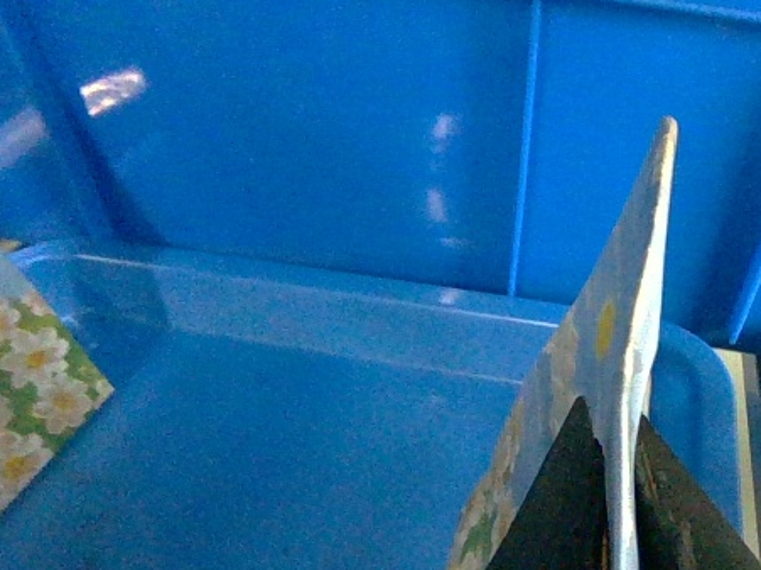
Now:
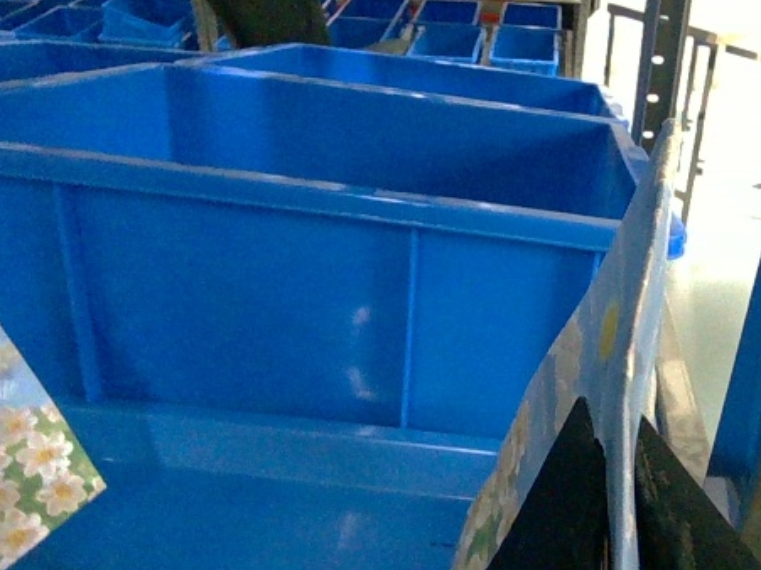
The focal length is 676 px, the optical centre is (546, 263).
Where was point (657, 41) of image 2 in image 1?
out of view
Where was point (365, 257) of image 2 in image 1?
[457, 43]
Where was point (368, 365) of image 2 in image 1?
[464, 211]
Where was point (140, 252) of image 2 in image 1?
[112, 34]
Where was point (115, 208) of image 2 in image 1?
out of view
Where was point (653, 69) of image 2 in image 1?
out of view
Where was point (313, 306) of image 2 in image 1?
[378, 122]
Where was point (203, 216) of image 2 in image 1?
out of view
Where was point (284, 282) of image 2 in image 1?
[332, 84]
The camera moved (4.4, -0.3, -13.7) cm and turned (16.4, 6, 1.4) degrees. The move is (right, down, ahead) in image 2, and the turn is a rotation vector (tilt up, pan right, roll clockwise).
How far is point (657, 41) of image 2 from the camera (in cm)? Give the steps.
Match in image 1: out of view, so can't triangulate
Depth ≈ 79.8 cm
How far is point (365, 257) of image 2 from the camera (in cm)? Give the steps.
Match in image 1: (457, 43)
Lens distortion: small
Corrected for the turn = (457, 43) rotated by (-16.4, -6, -1.4) degrees = (387, 245)
Shift in x = 387 − 365 = 22 px
Pixels from centre = 387 − 546 = -159 px
Depth = (focal length × move right − pixels from centre × move ahead) / shift = (676 × 4.4 − (-159) × (-13.7)) / 22 = (2974.4 − 2178.3) / 22 = 796.1 / 22 = 36.2 cm
